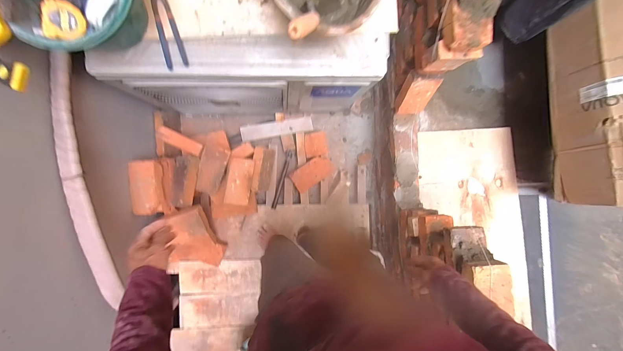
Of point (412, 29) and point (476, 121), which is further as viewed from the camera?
point (476, 121)

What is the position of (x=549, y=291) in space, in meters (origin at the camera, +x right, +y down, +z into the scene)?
(1.067, 0.521, 1.181)

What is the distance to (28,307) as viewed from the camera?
56.6 cm

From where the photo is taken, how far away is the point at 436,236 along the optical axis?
2.743 ft

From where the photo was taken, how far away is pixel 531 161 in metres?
1.20

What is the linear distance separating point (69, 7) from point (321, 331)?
2.449 ft

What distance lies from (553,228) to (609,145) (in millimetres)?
590

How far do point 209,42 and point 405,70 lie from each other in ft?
2.10

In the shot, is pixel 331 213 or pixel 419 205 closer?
pixel 419 205

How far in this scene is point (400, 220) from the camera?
1002 mm

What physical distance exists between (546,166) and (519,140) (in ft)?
0.53

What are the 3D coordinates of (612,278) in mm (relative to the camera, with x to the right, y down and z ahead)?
(1372, 470, 1200)

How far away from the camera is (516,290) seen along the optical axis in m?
1.18

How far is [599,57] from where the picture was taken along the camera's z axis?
0.78 meters

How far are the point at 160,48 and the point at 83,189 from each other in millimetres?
409

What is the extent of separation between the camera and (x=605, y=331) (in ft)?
3.97

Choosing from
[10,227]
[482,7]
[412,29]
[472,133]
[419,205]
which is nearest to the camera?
[10,227]

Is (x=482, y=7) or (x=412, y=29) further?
(x=412, y=29)

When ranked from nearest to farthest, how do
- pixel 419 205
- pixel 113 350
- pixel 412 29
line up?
1. pixel 113 350
2. pixel 412 29
3. pixel 419 205

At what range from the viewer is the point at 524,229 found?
1.18 m

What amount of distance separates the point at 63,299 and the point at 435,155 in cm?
132.2

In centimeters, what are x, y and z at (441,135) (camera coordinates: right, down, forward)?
(57.3, -17.8, 116.3)

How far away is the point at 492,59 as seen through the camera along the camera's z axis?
1175 mm
